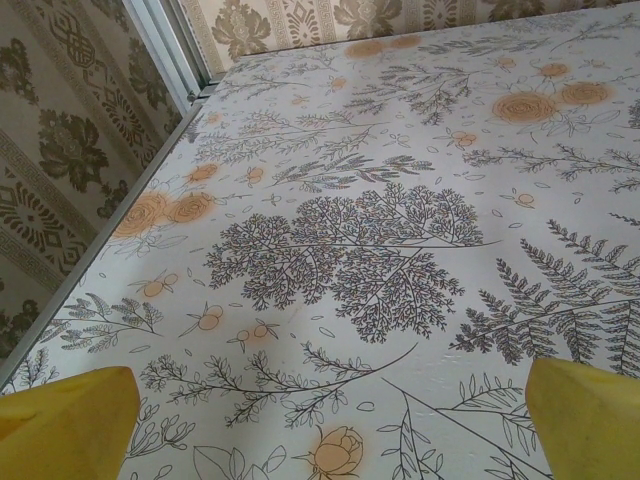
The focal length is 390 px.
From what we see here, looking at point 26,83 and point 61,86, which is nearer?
point 26,83

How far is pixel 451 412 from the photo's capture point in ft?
0.489

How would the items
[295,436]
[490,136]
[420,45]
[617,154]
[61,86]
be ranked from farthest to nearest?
[420,45] → [61,86] → [490,136] → [617,154] → [295,436]

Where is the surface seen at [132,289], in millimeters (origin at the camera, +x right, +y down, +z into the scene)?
(-113, 29, 229)

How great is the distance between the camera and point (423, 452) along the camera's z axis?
5.59 inches

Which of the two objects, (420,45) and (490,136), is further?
(420,45)

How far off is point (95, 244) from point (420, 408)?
262mm

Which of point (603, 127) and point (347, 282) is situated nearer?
point (347, 282)

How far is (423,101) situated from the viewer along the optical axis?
301 millimetres

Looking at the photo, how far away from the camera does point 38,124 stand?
304mm

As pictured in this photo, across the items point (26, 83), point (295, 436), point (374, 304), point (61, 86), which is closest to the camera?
point (295, 436)

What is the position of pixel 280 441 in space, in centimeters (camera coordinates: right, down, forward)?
(-1.7, 8.0, 15.5)

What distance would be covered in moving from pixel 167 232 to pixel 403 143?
0.562 feet

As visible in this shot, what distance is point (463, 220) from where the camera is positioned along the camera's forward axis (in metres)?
0.212

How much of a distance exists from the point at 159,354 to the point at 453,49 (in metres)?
0.342

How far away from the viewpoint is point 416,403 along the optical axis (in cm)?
15.4

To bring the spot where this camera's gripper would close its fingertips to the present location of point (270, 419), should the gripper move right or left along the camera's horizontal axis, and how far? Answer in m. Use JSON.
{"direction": "left", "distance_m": 0.024}

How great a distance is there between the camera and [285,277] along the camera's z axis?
21.1 cm

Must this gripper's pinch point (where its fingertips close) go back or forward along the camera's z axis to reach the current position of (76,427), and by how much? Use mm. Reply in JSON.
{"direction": "back", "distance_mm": 20}

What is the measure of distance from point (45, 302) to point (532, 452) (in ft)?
1.123

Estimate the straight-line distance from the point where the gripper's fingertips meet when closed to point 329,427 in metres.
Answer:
0.073

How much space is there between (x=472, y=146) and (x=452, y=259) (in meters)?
0.096

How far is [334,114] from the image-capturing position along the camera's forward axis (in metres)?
0.315

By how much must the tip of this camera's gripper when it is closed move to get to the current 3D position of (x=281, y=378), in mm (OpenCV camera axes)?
(-20, 27, 79)

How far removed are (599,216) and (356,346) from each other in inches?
5.51

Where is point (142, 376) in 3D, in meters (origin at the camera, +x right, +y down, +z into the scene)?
(-0.088, 0.066, 0.188)

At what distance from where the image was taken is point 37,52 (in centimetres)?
30.5
